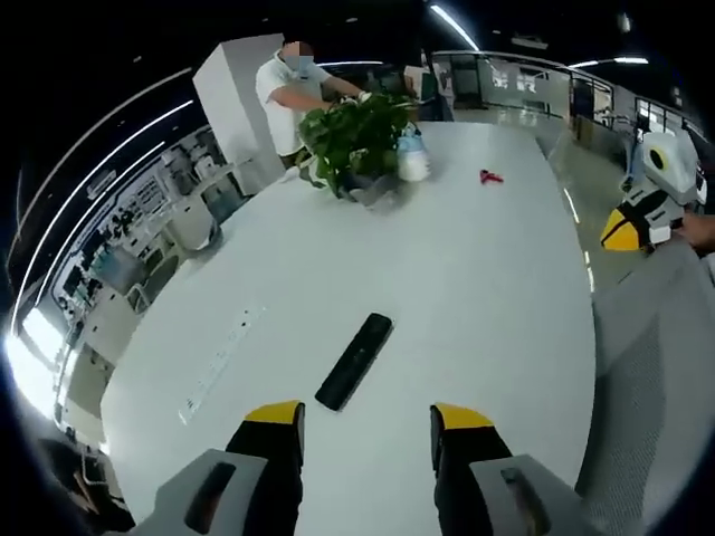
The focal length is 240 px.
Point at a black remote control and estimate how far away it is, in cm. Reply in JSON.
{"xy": [355, 360], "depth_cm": 30.9}
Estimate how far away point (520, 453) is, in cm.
17.7
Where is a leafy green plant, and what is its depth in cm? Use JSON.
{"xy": [351, 139], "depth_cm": 50.9}
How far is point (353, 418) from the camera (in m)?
0.263
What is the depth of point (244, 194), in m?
2.823
